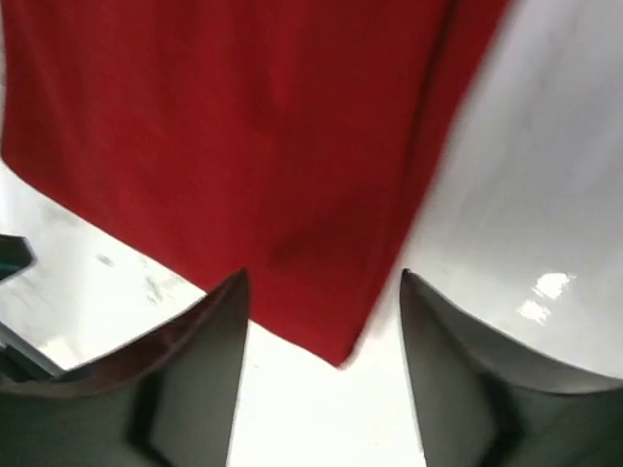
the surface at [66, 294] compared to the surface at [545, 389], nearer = The surface at [545, 389].
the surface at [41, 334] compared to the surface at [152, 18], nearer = The surface at [152, 18].
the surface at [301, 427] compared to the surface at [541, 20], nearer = The surface at [541, 20].
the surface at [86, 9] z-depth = 0.180 m.
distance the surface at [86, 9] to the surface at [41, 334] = 0.263 m.
